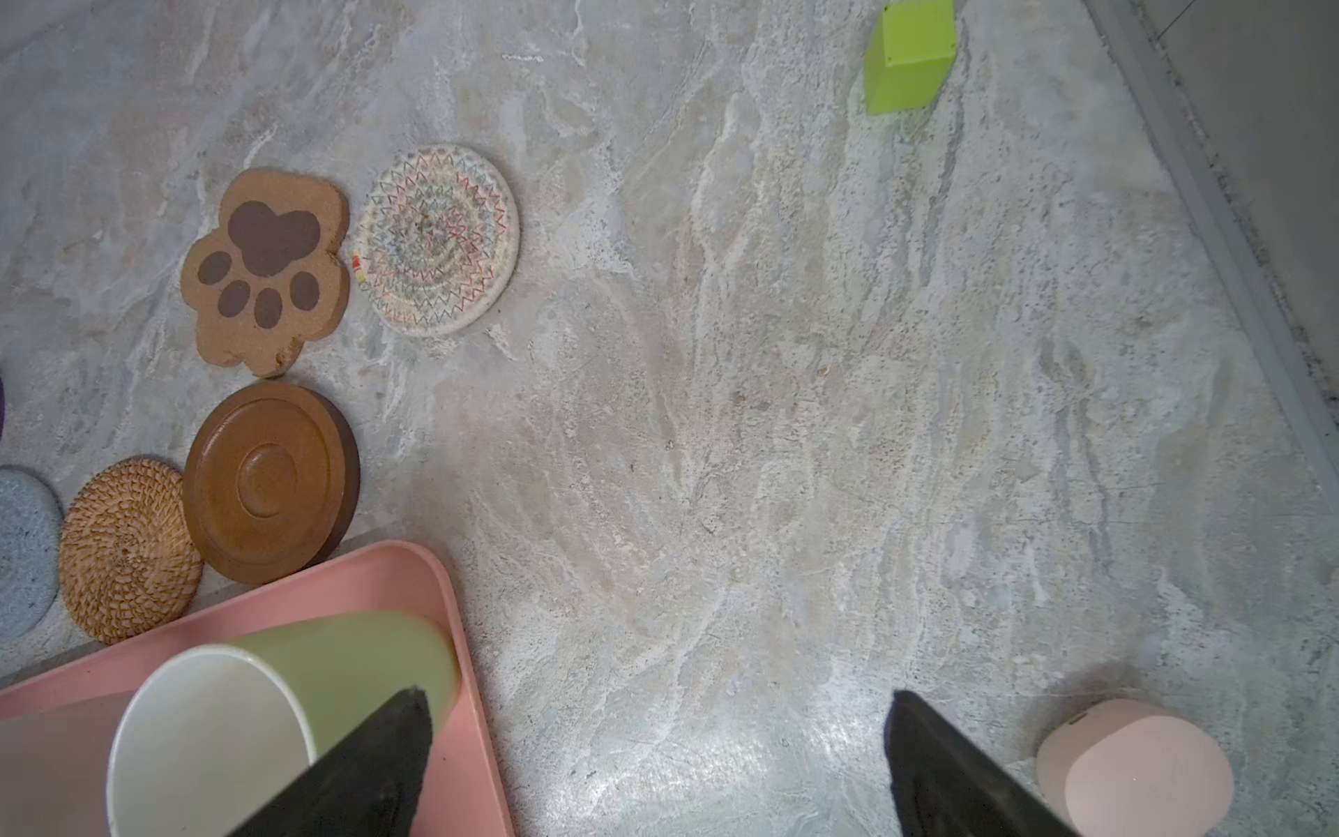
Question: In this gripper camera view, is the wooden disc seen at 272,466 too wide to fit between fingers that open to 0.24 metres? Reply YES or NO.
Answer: NO

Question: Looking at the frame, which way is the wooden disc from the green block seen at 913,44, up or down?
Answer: down

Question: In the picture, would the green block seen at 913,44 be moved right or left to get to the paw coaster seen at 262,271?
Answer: left

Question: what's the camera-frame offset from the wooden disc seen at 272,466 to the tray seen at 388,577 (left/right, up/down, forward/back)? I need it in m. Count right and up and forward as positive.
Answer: [0.080, -0.057, -0.019]

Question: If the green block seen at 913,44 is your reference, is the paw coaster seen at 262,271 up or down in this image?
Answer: down

